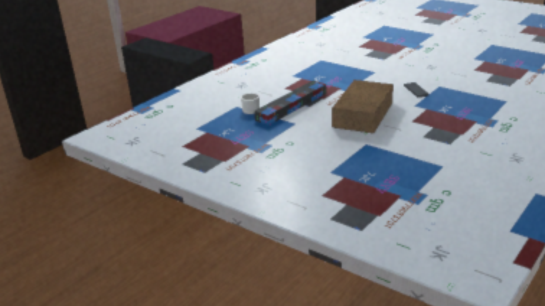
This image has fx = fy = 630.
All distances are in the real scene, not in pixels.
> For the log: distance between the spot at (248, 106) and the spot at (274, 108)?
5.6 centimeters.
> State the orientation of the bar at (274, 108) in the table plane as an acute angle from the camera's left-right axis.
49°.
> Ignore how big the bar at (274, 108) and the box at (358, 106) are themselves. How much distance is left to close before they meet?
6.0 centimeters.
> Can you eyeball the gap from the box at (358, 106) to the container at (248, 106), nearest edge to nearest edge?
15.5 centimeters.
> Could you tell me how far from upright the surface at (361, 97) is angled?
90°.
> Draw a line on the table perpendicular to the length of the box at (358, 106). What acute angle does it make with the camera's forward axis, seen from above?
66°.
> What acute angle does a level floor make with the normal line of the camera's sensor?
29°.
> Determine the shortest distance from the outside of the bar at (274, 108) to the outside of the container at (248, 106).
2.0 centimeters.
